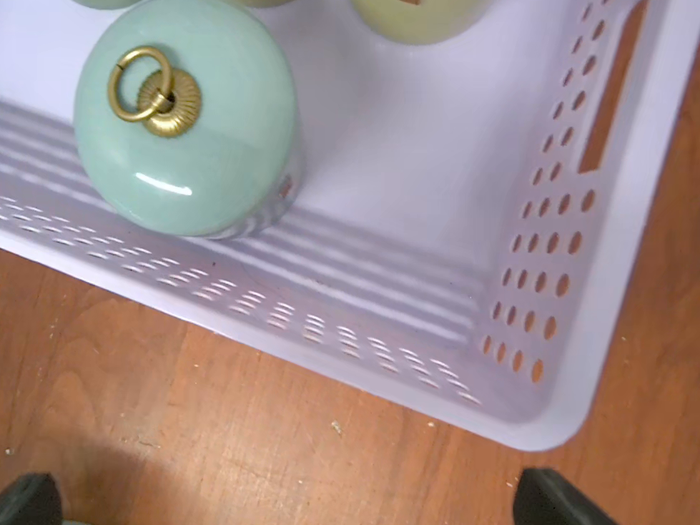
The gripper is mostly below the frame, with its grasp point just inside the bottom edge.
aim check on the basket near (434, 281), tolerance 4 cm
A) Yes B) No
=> B)
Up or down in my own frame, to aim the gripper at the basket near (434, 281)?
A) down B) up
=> A)
